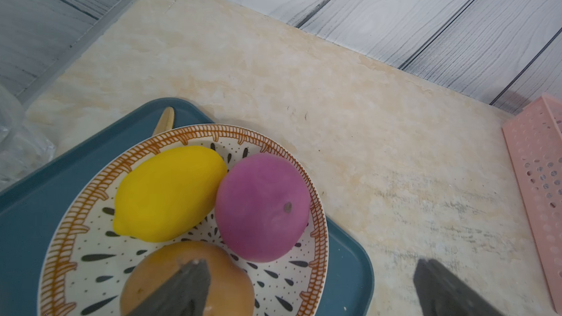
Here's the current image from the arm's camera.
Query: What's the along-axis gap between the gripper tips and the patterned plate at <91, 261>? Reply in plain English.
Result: The remaining forward travel before the fingers are even with the patterned plate is 2 in.
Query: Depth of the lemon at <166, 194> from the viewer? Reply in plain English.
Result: In this image, the depth of the lemon at <166, 194> is roughly 7 in.
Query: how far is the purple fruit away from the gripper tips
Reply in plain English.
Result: Distance from the claw tips to the purple fruit is estimated at 3 in.
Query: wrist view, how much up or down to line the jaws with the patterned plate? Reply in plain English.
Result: Viewed through the wrist-mounted camera, the patterned plate is displaced vertically from the gripper's boresight by 3 in down.
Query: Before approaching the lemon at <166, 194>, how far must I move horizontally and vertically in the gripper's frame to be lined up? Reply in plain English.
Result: Aligning the claw with the lemon at <166, 194> in the end effector's frame takes 4 in left and 1 in down.
